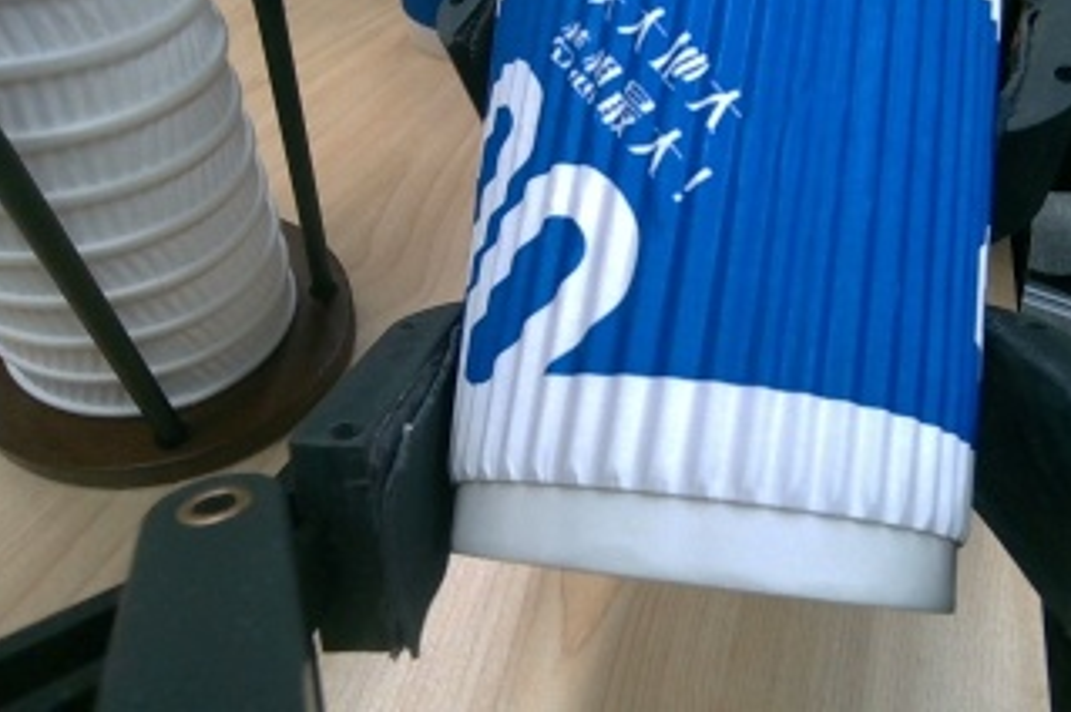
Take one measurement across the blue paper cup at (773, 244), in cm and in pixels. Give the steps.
True size ≈ 5.2 cm
Opposite edges: (473, 222), (986, 260)
Size in pixels = √((986 - 473)² + (260 - 222)²) = 514 px
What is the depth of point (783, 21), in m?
0.065
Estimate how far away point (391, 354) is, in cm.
8.4
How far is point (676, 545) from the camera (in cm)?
6.1
